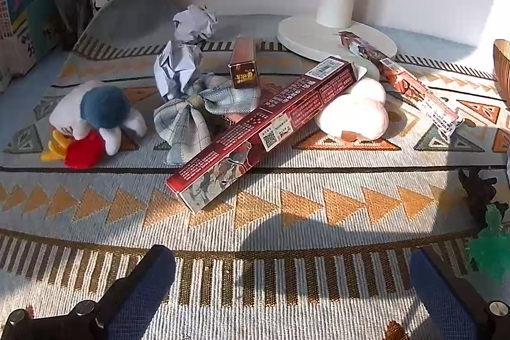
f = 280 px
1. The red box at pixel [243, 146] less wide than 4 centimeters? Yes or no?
yes
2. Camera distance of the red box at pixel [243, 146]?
15.9 centimeters
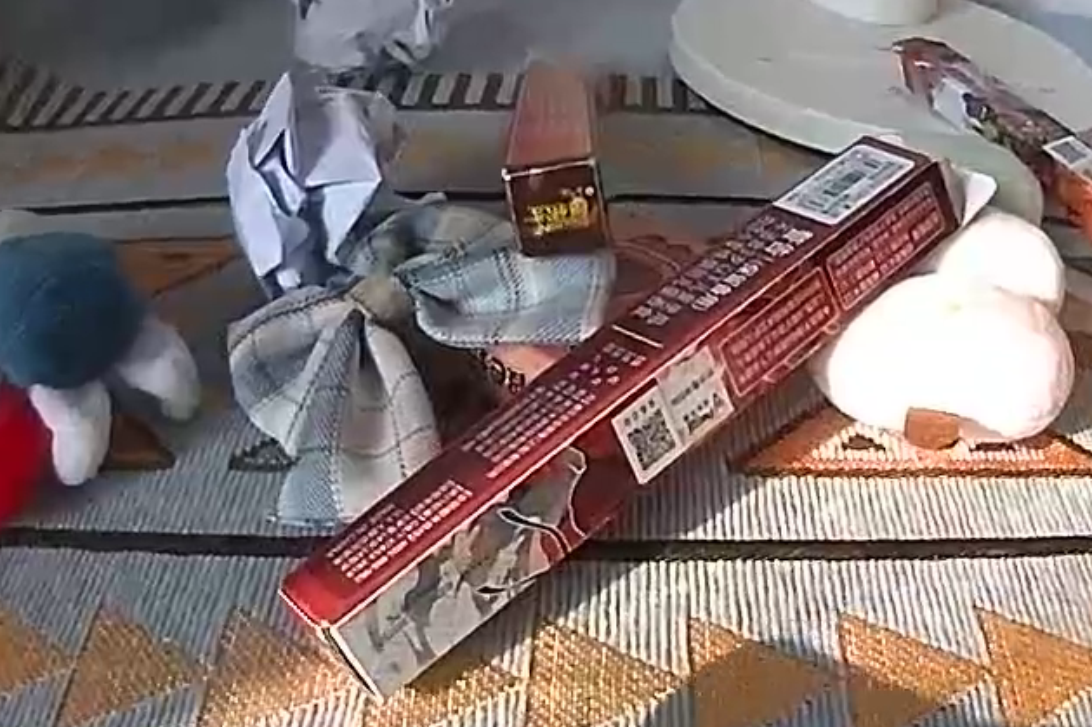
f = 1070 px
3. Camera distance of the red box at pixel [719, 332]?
18.8 centimeters
